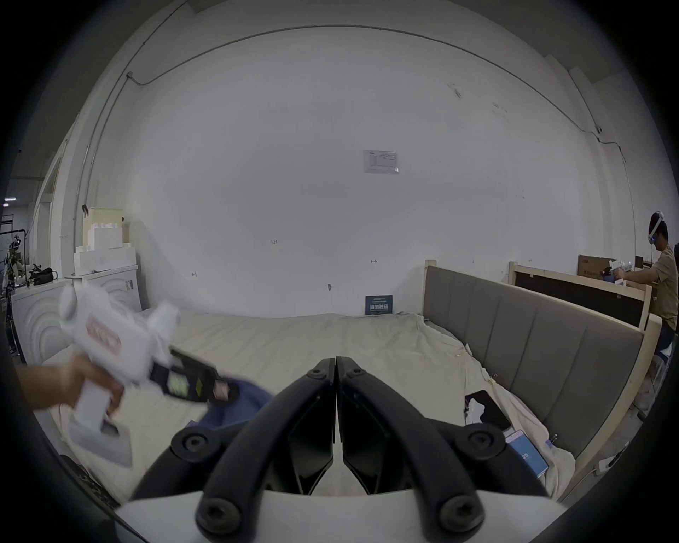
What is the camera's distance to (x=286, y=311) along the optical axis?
49.22 inches

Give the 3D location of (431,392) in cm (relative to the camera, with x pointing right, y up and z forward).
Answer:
(26.6, -35.1, 47.9)

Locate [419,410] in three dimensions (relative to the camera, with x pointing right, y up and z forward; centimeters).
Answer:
(21.0, -36.5, 42.3)

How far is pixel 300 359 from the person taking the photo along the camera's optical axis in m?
0.715

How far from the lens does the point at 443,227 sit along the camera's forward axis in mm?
1204

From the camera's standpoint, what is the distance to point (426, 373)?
1.886ft

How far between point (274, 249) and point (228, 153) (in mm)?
779

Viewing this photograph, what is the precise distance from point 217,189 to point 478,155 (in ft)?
6.301

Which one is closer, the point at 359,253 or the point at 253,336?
the point at 253,336

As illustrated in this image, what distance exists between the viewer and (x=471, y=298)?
26.12 inches

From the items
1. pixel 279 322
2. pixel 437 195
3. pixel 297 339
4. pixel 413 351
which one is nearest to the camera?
pixel 413 351

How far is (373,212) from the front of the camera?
46.76 inches

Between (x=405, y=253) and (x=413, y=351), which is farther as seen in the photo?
(x=405, y=253)

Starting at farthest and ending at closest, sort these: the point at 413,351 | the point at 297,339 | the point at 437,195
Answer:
the point at 437,195 → the point at 297,339 → the point at 413,351

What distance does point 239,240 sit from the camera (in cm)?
119.1

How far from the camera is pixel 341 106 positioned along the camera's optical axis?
108.1cm

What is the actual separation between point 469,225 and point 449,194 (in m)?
0.261

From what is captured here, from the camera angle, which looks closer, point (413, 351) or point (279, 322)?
point (413, 351)

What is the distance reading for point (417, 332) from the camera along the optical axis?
0.880 meters

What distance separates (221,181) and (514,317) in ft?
5.489

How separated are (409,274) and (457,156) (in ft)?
3.069

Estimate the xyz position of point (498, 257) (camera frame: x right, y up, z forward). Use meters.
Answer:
(1.215, 0.112, 1.234)

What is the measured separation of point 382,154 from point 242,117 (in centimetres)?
105.1
